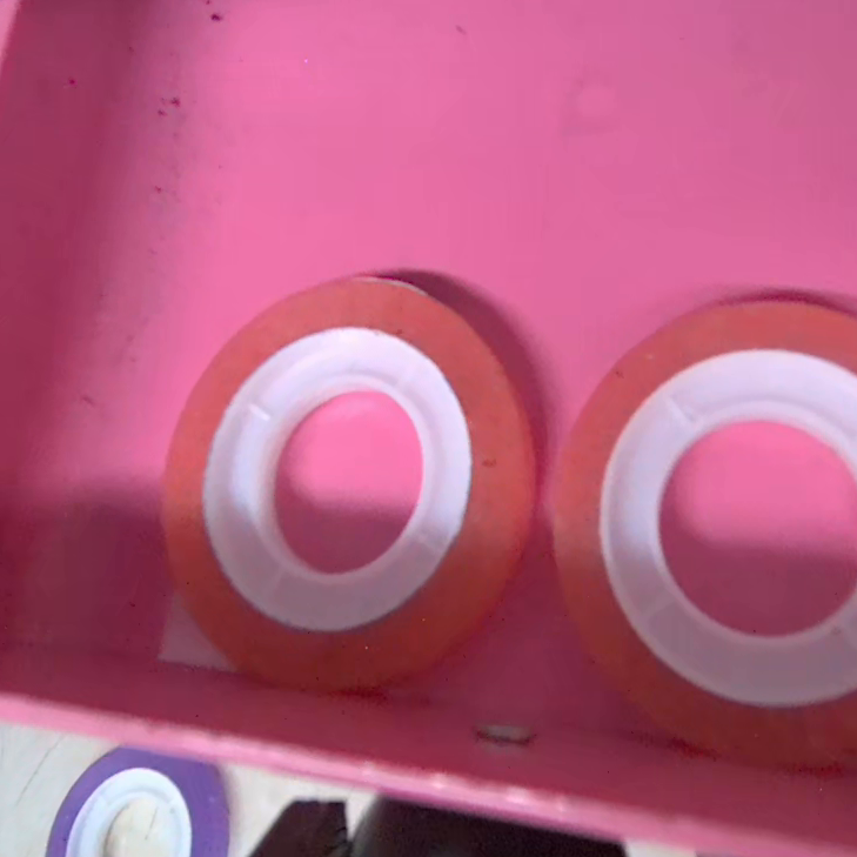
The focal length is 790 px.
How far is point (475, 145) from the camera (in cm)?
11.8
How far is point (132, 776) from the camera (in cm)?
23.9
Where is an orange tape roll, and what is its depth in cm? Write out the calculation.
Pixel: (321, 631)
Edges: (191, 614), (501, 366)
Span in pixels = sqrt((501 - 191)**2 + (614 - 366)**2) = 397 px
Actual span ~ 5.4 cm
Depth = focal length * actual span / span in pixels = 790 * 5.4 / 397 = 10.7 cm
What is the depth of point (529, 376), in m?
0.112
